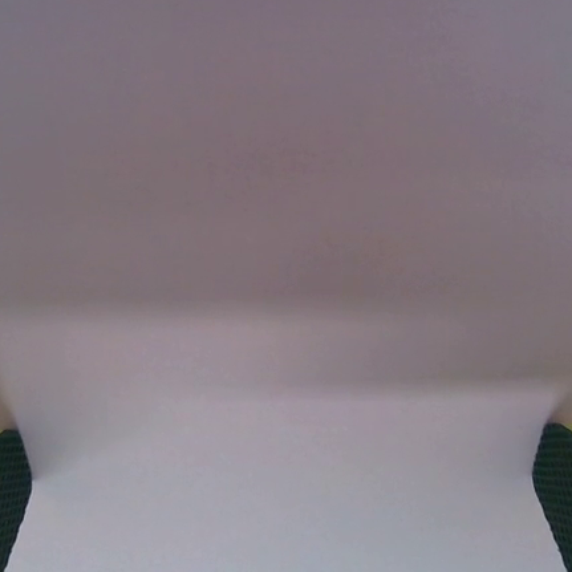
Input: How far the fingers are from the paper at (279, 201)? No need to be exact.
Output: It measures 0.05 meters.
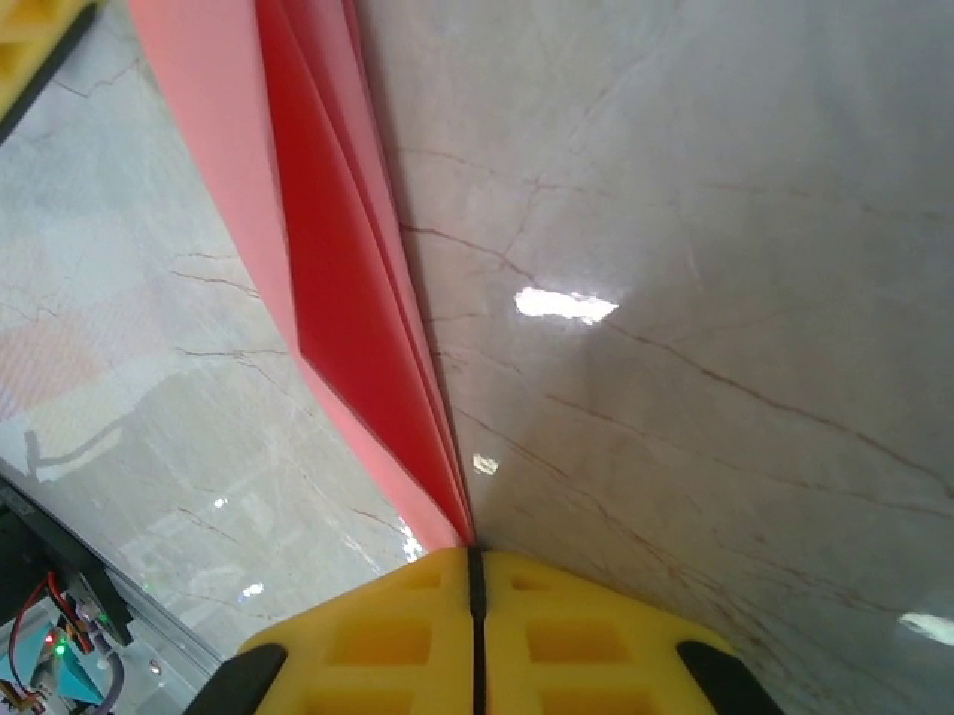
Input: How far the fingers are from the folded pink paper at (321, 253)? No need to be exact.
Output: It measures 0.06 meters.
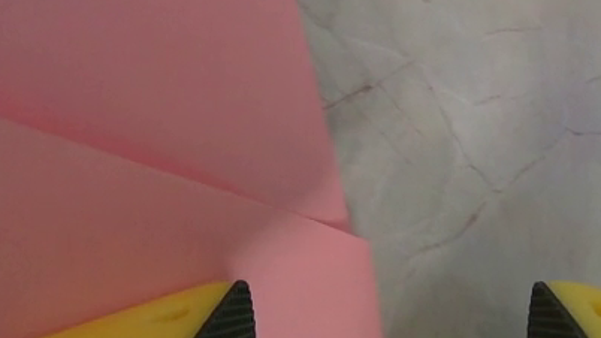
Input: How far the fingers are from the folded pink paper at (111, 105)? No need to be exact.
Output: It measures 0.05 meters.
